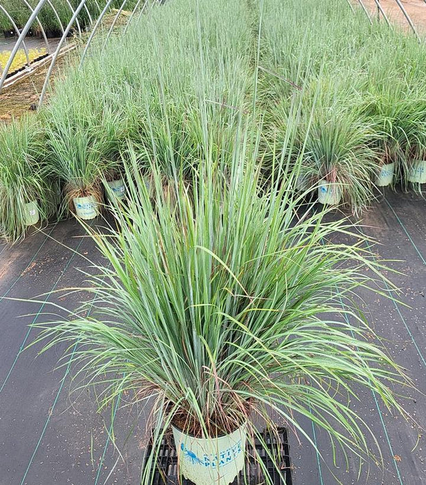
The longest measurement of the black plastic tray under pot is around 44 cm.
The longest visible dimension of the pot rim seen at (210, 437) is 20 cm.
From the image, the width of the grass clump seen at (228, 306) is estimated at 99 cm.
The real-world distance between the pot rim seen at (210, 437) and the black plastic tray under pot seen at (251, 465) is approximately 27 cm.
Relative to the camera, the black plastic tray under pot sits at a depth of 204 cm.
